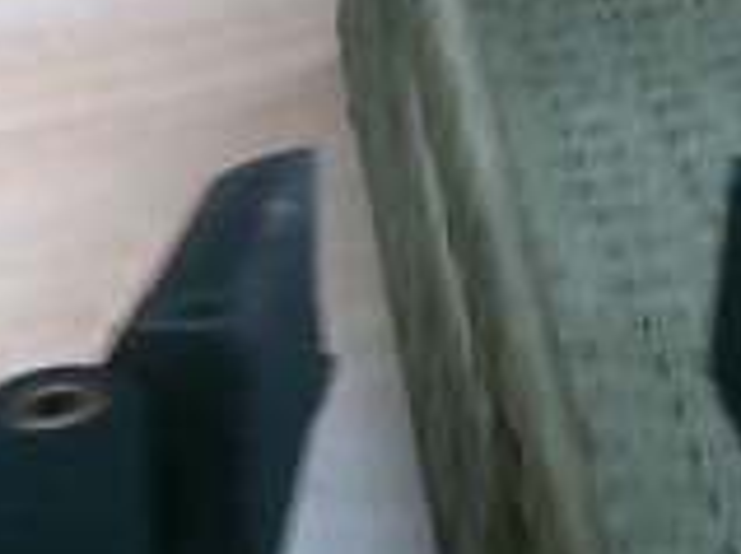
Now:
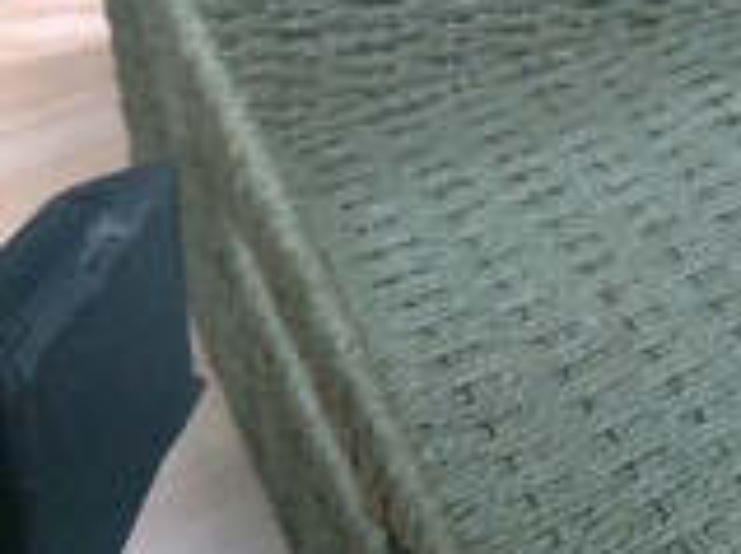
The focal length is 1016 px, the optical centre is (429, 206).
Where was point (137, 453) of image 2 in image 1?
on the gripper
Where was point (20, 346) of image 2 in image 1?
on the gripper
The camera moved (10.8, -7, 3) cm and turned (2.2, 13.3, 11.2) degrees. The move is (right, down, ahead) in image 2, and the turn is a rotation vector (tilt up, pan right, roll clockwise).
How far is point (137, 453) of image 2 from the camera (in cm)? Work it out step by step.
In image 1: it moves with the camera, so can't triangulate
Depth: about 8.7 cm
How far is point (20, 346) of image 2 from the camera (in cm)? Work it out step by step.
In image 1: it moves with the camera, so can't triangulate
Depth: about 7.0 cm
